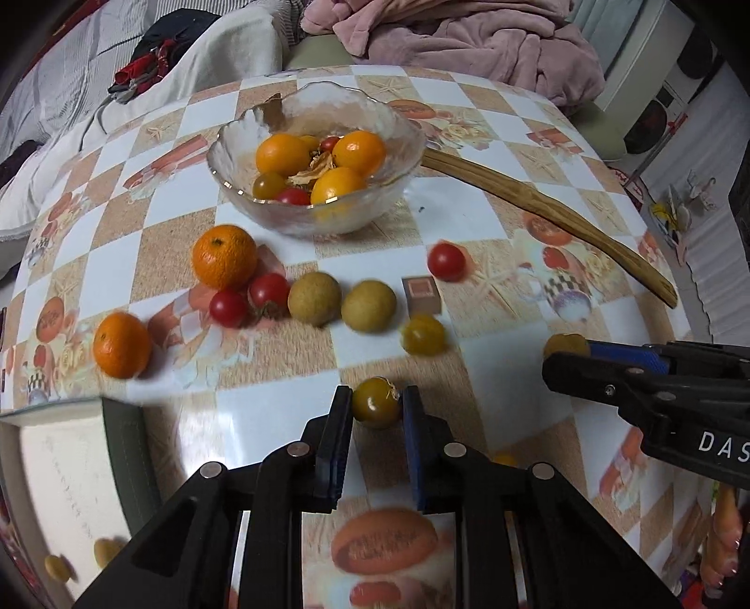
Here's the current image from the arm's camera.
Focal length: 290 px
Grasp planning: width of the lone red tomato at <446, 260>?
approximately 21 mm
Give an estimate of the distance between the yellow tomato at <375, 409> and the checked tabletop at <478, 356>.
approximately 71 mm
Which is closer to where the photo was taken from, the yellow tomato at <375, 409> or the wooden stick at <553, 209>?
the yellow tomato
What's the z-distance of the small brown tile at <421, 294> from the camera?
approximately 161 mm
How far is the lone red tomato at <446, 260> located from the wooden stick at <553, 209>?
approximately 129 mm
